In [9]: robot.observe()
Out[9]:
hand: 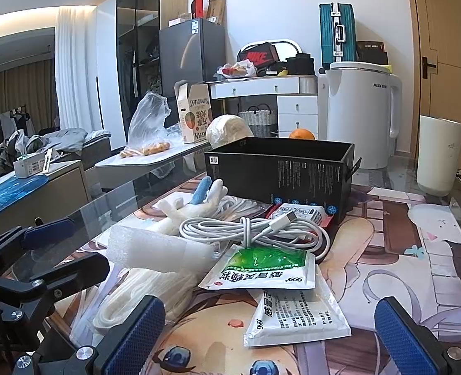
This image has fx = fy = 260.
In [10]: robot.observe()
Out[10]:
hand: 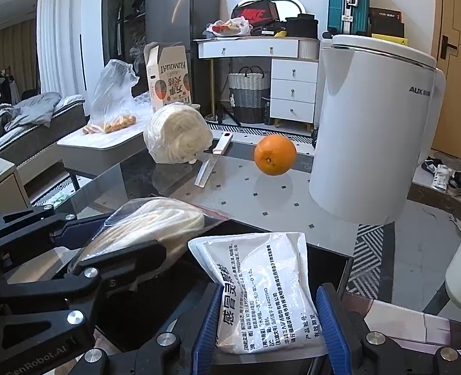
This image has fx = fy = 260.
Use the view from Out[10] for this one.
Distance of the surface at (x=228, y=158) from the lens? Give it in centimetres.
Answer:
46.6 centimeters
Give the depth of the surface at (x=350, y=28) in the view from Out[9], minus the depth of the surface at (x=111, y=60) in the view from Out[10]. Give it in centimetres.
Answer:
63.7 centimeters
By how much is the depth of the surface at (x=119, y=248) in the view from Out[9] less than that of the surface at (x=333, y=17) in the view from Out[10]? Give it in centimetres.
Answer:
122.0 centimeters
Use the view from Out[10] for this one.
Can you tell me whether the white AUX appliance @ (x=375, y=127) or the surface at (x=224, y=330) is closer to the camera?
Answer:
The surface at (x=224, y=330)
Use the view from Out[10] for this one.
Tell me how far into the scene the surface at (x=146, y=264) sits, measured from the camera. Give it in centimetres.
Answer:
13.4 centimeters
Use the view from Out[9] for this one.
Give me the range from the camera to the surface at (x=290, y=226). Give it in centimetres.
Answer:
20.7 centimeters
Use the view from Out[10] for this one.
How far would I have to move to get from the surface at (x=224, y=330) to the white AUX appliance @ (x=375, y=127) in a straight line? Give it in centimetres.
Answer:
24.3 centimeters
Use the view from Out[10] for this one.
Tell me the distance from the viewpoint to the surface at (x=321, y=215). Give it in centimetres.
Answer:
31.2 centimeters
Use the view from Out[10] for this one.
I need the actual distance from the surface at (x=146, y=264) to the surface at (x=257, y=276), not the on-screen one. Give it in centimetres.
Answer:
6.3 centimeters
